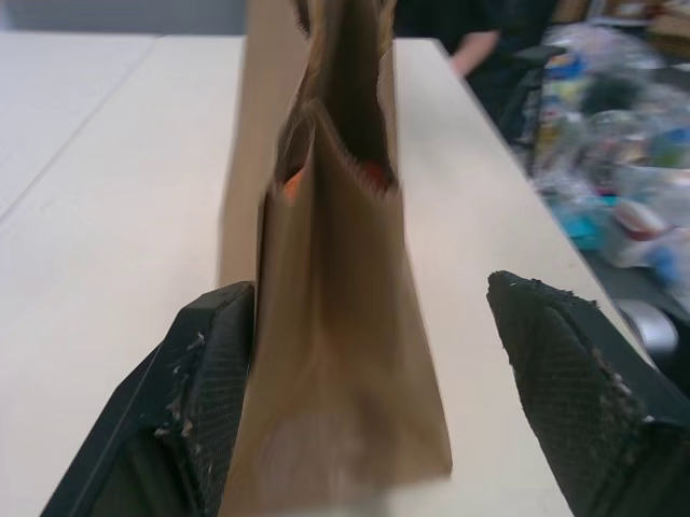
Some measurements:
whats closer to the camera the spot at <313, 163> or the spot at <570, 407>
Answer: The spot at <570, 407>.
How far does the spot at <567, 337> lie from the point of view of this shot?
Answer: 7.0 cm.
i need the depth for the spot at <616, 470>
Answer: 6.1 cm.
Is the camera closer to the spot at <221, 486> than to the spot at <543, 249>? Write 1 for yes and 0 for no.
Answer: 1
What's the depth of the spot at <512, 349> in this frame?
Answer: 9.0 cm.
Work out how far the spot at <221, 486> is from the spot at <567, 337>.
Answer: 6.4 cm.
